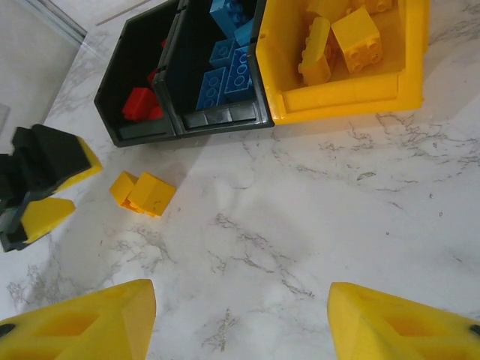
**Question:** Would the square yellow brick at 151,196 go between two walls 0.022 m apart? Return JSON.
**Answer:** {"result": false}

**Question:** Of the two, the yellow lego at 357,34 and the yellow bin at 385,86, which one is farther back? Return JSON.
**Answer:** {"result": "yellow lego"}

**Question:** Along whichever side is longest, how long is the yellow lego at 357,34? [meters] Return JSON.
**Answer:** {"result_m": 0.048}

